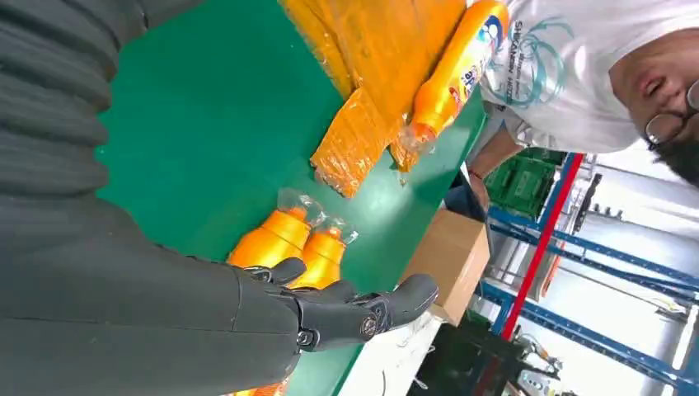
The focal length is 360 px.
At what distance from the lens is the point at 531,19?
63.6 centimetres

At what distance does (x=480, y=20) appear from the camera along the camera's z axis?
57.9 centimetres

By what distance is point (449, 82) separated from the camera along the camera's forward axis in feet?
1.785

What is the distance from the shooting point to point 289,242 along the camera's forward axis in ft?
1.269

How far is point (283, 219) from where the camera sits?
390 millimetres

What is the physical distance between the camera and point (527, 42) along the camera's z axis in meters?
0.651

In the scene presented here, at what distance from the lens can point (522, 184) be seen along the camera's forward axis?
2.361m

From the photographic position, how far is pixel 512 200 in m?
2.367
